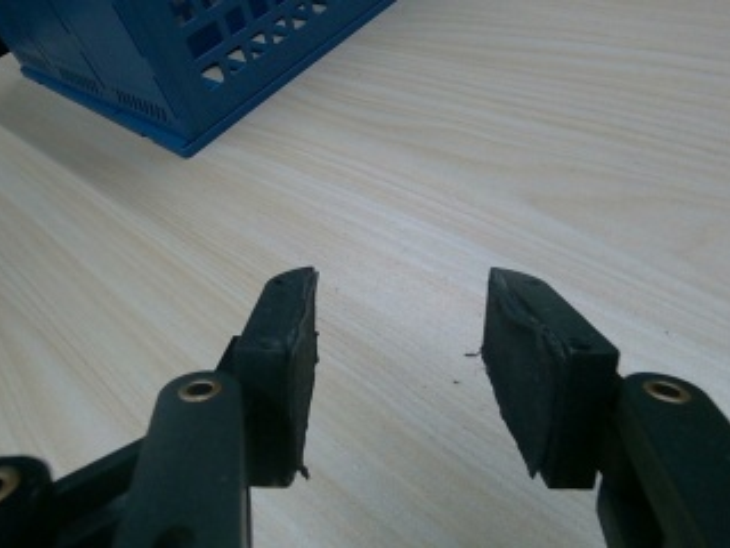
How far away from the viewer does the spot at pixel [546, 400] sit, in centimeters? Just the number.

7.5

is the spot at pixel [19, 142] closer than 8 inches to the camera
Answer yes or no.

no

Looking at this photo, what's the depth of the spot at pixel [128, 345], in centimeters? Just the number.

20.0

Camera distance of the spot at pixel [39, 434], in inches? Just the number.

7.1

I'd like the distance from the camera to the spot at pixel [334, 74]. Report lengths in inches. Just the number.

11.9

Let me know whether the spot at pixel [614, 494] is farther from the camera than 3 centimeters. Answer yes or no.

yes

